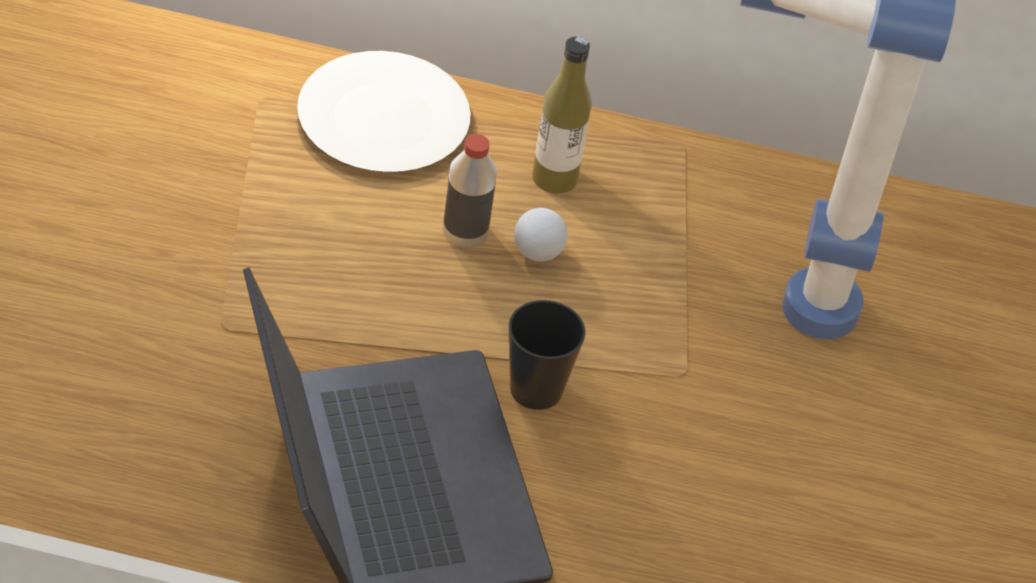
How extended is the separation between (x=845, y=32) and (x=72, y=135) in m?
1.065

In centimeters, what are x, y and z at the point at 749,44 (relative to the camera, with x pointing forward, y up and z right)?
(330.6, 34.7, 32.5)

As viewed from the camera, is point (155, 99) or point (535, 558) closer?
point (535, 558)

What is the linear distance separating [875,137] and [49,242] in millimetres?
1008

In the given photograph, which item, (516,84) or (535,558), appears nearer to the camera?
(535,558)

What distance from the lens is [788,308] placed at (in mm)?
2912

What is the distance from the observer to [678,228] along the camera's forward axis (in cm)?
300.9

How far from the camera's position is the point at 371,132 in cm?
305.9

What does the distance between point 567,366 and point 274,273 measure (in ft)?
1.323

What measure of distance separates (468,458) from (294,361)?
236mm

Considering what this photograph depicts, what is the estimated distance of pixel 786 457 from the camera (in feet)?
9.120

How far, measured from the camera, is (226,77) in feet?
10.193

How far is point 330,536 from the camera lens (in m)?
2.499

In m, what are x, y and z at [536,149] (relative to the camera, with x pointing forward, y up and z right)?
(3.003, 0.181, 0.024)

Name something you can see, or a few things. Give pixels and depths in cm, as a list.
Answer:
- laptop [405, 467]: 269.1 cm
- plate [383, 111]: 308.7 cm

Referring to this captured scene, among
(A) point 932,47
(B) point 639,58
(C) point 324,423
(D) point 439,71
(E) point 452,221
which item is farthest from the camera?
(B) point 639,58

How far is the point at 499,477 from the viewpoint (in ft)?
8.844

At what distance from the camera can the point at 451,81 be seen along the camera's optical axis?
312.1 cm
